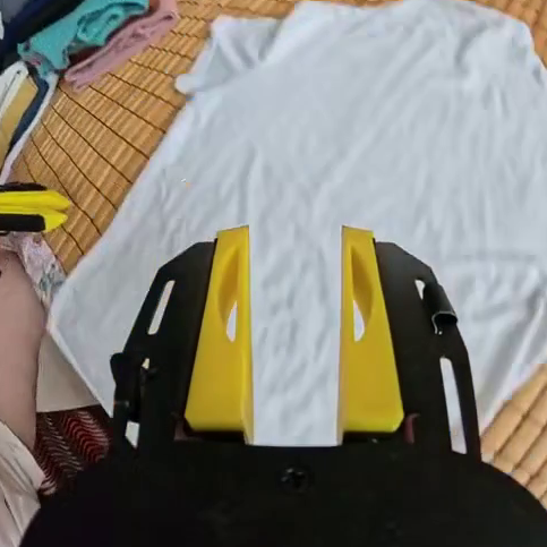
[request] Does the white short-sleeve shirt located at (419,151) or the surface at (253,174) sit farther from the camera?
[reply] The surface at (253,174).
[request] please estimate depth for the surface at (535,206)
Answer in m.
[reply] ~0.210 metres.
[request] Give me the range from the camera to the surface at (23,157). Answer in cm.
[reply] ~49.7 centimetres.
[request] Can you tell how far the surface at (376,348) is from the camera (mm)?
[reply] ~74 millimetres.
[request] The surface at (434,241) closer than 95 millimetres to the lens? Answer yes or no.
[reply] No.
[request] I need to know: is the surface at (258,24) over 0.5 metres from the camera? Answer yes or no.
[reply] No.
